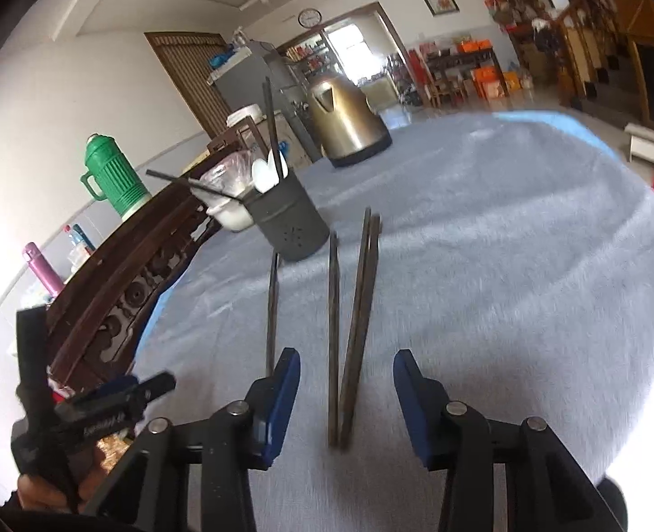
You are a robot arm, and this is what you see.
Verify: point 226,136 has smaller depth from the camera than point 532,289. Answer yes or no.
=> No
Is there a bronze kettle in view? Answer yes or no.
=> Yes
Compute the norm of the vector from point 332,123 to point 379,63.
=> Approx. 454.4cm
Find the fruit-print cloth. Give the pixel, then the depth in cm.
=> Not visible
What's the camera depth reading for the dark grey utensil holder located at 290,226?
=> Approx. 32.8cm
